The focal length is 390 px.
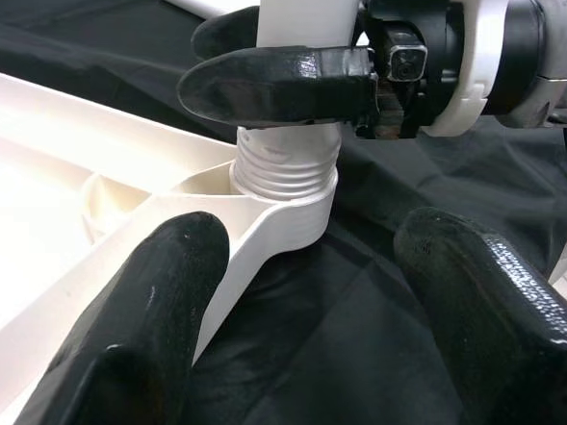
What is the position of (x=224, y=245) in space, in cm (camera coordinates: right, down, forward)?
(-1.5, 0.8, 9.8)

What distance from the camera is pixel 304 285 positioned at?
17.2cm

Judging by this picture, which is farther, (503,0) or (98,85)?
(98,85)

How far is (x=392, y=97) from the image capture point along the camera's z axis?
0.135 metres

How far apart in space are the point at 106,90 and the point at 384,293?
0.232 m

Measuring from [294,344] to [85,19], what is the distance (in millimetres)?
386

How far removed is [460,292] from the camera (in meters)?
0.071

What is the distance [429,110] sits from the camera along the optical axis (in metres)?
0.144

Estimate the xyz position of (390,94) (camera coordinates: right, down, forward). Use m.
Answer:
(0.037, -0.041, 0.135)

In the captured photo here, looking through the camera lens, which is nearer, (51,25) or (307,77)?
(307,77)

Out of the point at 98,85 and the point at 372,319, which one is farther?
the point at 98,85

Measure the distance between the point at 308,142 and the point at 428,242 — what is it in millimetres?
81

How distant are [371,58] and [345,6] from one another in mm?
20

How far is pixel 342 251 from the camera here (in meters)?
0.185

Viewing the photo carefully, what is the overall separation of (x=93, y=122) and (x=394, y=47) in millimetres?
172

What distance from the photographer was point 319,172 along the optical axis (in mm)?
168

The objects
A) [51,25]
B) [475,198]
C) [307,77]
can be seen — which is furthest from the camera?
[51,25]

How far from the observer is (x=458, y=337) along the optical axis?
2.82 inches

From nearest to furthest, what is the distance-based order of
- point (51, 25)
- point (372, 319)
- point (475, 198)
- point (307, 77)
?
1. point (307, 77)
2. point (372, 319)
3. point (475, 198)
4. point (51, 25)

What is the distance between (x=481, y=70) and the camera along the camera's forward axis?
0.131 meters

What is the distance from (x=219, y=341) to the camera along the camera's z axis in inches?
6.03

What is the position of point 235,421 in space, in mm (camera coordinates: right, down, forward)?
(-16, 70, 132)

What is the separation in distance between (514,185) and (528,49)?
121 mm
